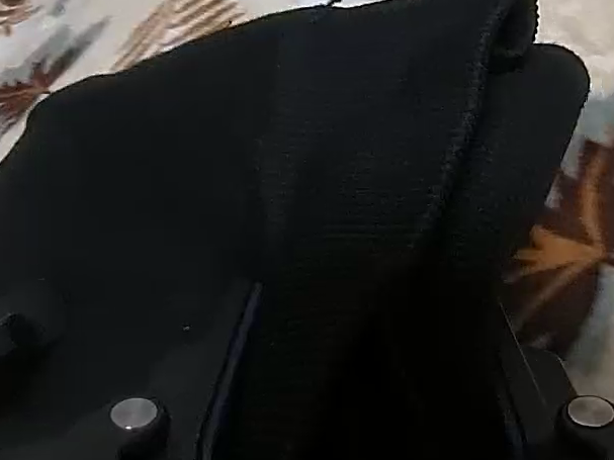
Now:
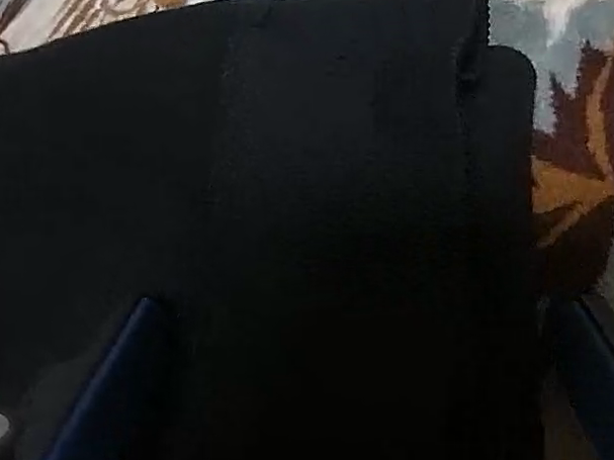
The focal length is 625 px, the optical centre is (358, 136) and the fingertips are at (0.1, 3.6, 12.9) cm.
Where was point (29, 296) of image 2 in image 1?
[111, 323]
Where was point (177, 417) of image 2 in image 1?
[245, 422]
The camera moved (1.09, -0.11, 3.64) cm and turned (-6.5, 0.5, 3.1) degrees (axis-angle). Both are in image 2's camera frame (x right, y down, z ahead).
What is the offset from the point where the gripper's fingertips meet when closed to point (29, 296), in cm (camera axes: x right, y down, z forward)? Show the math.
Match in image 1: (111, 323)
Lens distortion: too large to triangulate
Depth ≈ 14.3 cm
Right of the camera ≈ -8.6 cm
Down from the camera ≈ 4.2 cm
From the fingertips = (right, down, depth) − fingertips = (-8.6, 4.2, 14.3) − (0.1, 3.6, 12.9) = (-8.7, 0.6, 1.4) cm
Would the fingertips close on that exact spot? no
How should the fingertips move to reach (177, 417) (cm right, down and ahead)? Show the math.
Match in image 1: (245, 422)
Lens distortion: too large to triangulate
Depth ≈ 11.5 cm
Right of the camera ≈ -3.7 cm
Down from the camera ≈ 5.8 cm
From the fingertips = (right, down, depth) − fingertips = (-3.7, 5.8, 11.5) − (0.1, 3.6, 12.9) = (-3.8, 2.2, -1.4) cm
Would the fingertips close on that exact spot? maybe
